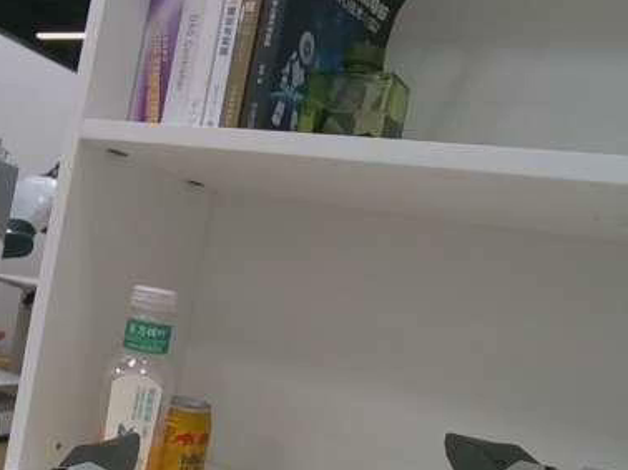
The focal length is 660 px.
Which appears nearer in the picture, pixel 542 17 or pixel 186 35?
pixel 186 35

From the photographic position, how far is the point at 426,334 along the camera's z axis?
685mm

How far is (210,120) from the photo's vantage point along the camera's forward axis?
606 mm

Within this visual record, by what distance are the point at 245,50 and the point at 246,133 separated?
11.3 centimetres

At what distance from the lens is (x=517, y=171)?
0.440 meters

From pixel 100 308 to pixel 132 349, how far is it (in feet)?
0.364

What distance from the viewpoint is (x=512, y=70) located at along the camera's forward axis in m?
0.695

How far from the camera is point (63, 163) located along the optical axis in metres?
0.600

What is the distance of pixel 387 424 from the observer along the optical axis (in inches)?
26.98

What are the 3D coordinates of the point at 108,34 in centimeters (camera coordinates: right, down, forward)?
(-19.4, -18.9, 62.2)

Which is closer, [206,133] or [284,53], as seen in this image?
[206,133]

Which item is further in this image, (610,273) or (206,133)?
(610,273)

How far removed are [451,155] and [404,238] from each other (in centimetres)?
25.8

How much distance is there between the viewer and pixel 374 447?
68.6 centimetres

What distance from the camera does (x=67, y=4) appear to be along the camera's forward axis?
652.1 centimetres

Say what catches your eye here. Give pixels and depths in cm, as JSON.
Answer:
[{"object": "bottle", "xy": [135, 387], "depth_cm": 54.6}, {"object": "can", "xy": [176, 447], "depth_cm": 61.1}]

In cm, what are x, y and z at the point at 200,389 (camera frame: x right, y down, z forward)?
(-14.0, 18.9, 78.1)

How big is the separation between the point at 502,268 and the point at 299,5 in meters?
0.317
